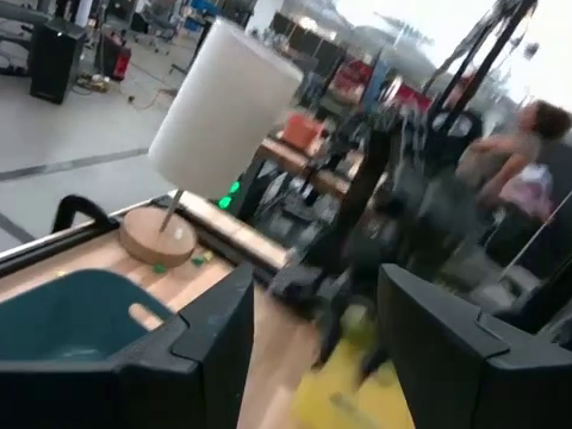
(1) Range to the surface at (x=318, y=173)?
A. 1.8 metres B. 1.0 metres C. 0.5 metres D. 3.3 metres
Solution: A
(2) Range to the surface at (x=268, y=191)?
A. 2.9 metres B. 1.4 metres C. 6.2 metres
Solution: A
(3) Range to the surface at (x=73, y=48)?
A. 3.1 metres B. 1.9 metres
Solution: A
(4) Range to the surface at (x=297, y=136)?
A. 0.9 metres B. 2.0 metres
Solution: B
